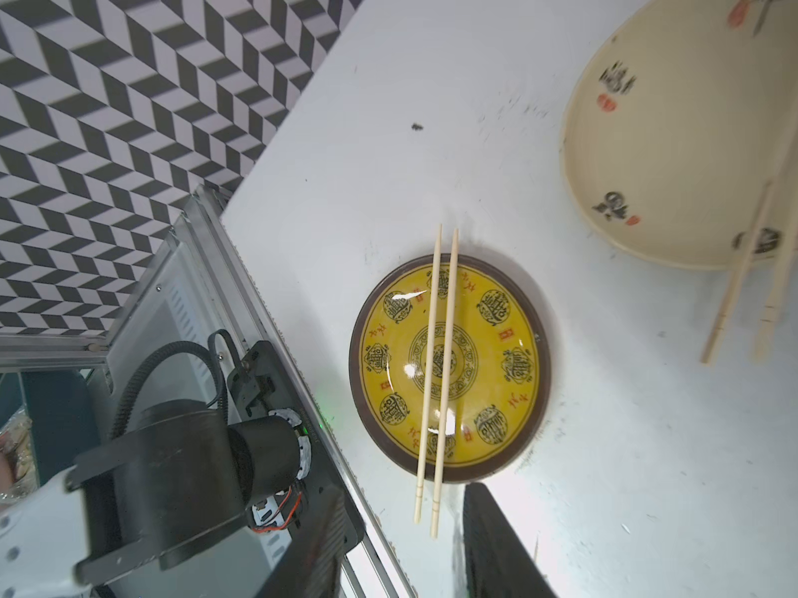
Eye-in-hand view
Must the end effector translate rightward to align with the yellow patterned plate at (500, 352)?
yes
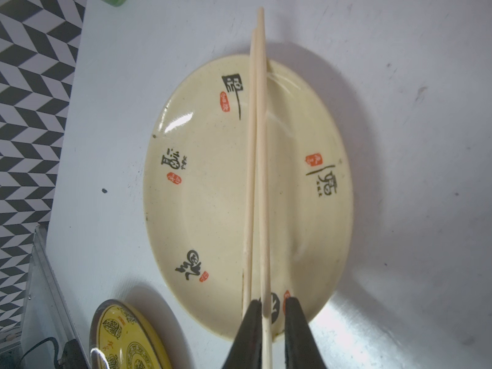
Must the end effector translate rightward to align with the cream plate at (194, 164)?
no
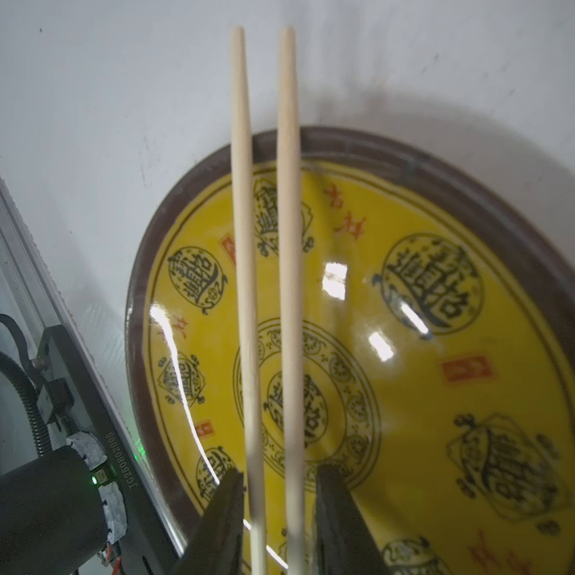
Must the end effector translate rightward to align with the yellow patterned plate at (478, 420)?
yes
